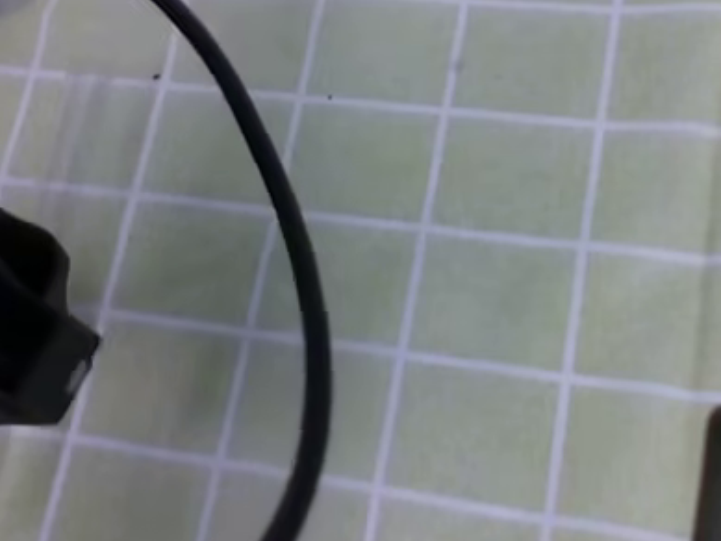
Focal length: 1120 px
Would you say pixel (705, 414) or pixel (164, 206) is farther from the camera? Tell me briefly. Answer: pixel (164, 206)
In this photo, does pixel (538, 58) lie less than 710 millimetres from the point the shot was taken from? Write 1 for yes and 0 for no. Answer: 1
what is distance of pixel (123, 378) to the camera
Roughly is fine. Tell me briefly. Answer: Around 339 millimetres.
